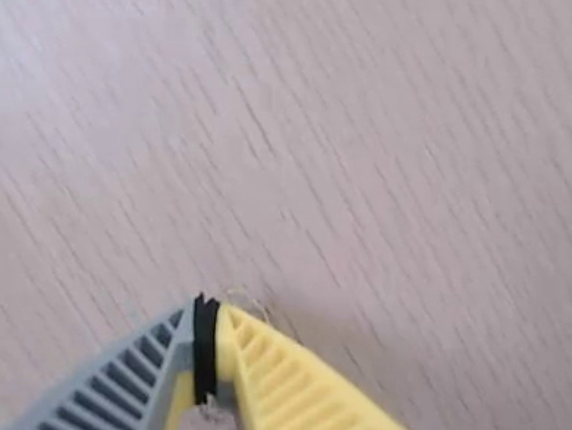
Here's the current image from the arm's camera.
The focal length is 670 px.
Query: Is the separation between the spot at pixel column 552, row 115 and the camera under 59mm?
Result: No.
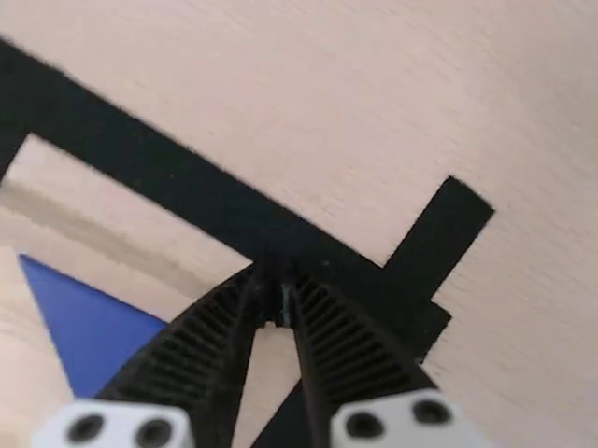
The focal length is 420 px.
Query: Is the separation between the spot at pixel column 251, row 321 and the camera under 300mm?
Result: Yes.
